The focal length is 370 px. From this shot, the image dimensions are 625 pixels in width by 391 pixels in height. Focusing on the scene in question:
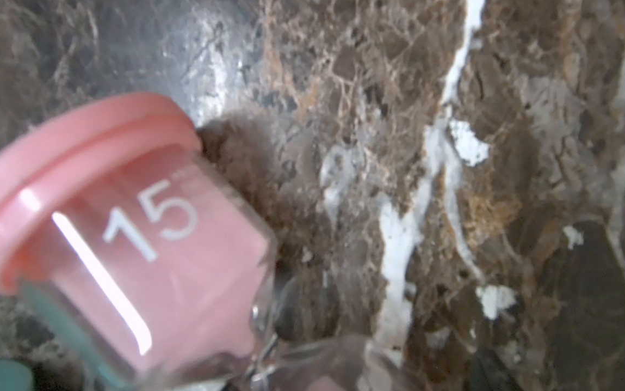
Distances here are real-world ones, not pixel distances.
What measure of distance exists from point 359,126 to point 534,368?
76 millimetres

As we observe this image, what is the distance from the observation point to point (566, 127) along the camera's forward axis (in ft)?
0.276

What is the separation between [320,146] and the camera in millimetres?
95

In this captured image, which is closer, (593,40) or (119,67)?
(593,40)

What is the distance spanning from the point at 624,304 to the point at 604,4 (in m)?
0.073

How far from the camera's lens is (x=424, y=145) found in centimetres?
9.1

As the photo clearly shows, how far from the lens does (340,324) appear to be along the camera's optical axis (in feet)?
0.330

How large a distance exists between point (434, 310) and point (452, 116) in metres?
0.048

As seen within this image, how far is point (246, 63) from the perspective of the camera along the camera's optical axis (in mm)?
96

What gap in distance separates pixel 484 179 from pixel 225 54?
0.073 m

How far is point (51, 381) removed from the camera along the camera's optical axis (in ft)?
0.379

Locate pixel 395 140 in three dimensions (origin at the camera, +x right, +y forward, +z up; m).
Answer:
(0.022, 0.092, 0.013)

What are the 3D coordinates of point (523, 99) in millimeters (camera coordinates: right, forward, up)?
(54, 85, 23)

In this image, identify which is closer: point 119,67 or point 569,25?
point 569,25

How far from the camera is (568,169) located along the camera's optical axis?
0.085m

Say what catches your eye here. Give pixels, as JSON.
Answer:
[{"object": "pink hourglass", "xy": [121, 245]}]

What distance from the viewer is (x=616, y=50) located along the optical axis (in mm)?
80
